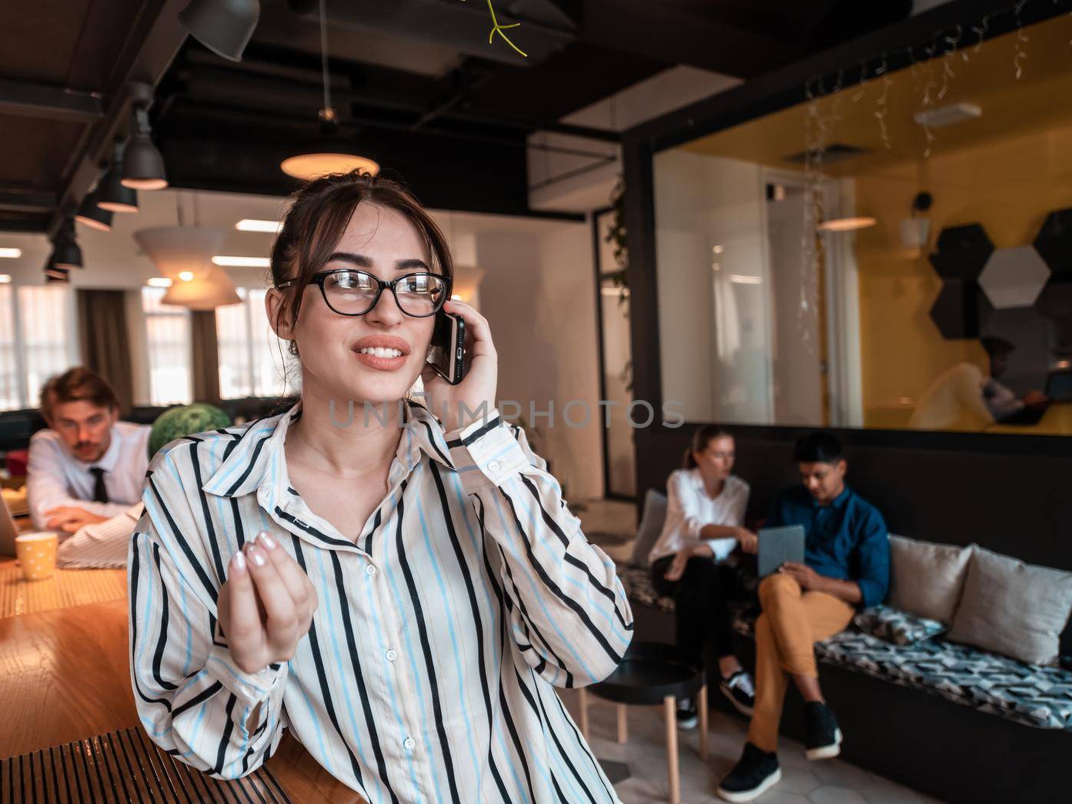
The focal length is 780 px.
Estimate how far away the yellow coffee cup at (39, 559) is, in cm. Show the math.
Opposite edges: (36, 532), (36, 580)
True span: about 12.9 cm
Apparent span = 580 - 532 = 48 px
Depth = focal length * true span / apparent span = 780 * 12.9 / 48 = 209.6 cm
